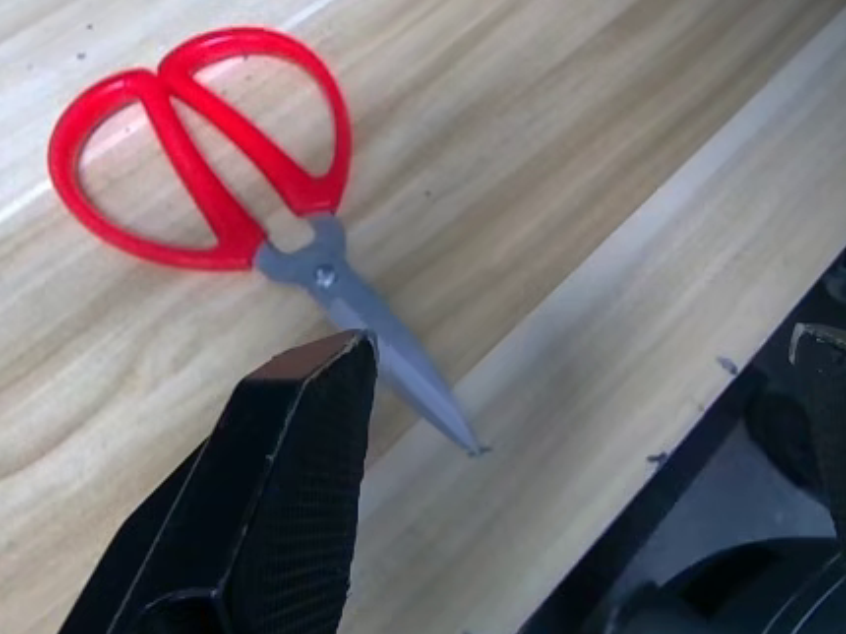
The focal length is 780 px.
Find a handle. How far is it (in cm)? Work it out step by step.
Location: (307, 193)
Endpoints: (79, 219), (341, 97)
Span in the image = √((341 − 79)² + (219 − 97)²) = 289 px
Real span ≈ 8.6 cm
Distance = focal length × real span / span in the image = 780 × 8.6 / 289 = 23.2 cm
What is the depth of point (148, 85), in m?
0.246
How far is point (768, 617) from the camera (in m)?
0.262
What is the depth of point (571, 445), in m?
0.208
